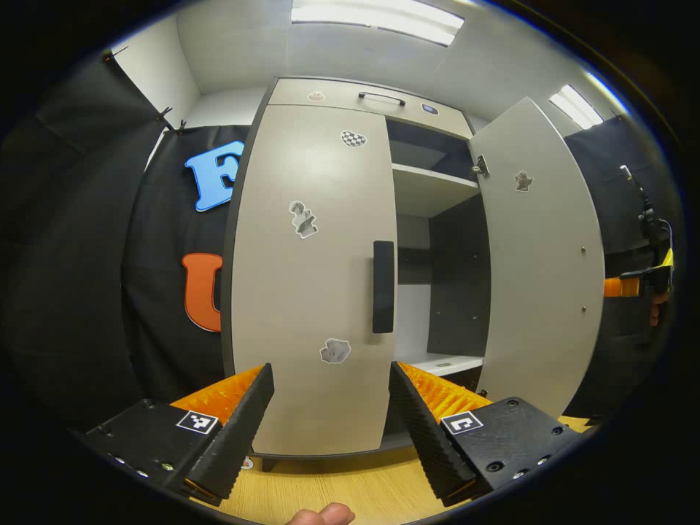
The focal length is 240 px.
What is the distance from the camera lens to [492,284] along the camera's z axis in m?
0.397

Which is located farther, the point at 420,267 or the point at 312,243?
the point at 420,267

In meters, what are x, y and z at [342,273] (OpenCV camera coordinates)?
(-0.010, 0.016, 0.316)

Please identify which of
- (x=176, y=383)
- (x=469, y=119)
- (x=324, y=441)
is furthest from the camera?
(x=176, y=383)

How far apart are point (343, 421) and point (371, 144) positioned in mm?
522

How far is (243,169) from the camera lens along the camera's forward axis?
0.302 m

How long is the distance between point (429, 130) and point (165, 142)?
1.017 meters

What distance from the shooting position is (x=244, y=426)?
7.4 cm

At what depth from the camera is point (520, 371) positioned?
0.943 ft

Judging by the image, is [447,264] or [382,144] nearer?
[382,144]

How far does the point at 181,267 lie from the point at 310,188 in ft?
1.902

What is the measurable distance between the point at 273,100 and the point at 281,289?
0.413m

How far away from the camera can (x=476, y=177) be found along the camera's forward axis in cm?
43.5

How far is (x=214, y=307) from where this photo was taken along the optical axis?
0.624 meters

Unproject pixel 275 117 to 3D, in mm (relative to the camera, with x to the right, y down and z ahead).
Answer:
(-130, -298, 329)

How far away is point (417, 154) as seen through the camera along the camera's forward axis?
21.01 inches

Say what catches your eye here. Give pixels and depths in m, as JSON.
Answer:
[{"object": "black vertical handle", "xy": [383, 286], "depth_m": 0.294}, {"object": "shelves", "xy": [431, 179], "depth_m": 0.403}]

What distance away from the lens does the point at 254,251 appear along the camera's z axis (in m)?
0.291
